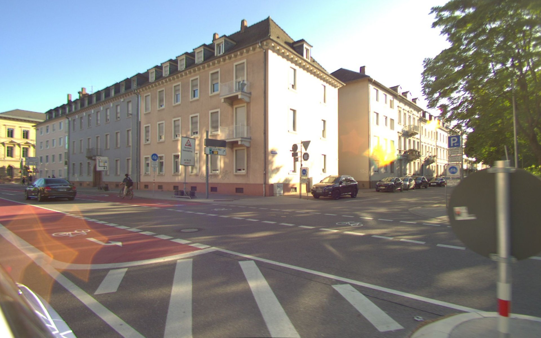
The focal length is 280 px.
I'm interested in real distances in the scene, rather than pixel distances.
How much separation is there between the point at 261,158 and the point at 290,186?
3654 millimetres

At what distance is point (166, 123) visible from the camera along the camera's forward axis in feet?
95.1

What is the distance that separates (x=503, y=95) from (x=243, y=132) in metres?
18.2

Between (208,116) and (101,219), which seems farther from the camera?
(208,116)

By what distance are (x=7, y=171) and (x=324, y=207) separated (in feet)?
293

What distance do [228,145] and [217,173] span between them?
112 inches

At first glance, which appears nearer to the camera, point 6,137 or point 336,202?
point 336,202

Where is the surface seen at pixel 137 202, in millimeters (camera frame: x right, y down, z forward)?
(-7530, 1983, 16500)

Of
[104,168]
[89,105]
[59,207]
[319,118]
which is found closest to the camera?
[59,207]

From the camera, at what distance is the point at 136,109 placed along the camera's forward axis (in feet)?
107

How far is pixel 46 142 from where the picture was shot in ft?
171

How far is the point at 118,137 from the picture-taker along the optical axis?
35.6 meters

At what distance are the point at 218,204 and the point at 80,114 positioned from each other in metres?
38.4

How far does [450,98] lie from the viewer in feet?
63.3

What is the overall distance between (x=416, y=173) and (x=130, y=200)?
45546 mm

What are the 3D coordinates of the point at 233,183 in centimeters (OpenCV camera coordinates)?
(-263, 120, 2275)

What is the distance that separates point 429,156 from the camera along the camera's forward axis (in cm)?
5330

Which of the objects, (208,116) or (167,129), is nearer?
(208,116)

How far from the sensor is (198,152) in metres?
25.5

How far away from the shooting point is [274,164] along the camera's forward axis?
21.2 m

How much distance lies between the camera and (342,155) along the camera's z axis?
36099 mm

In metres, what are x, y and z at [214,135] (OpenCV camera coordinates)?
(-4.45, -2.76, 24.31)

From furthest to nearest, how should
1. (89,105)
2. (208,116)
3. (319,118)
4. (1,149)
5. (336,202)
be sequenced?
(1,149) → (89,105) → (319,118) → (208,116) → (336,202)
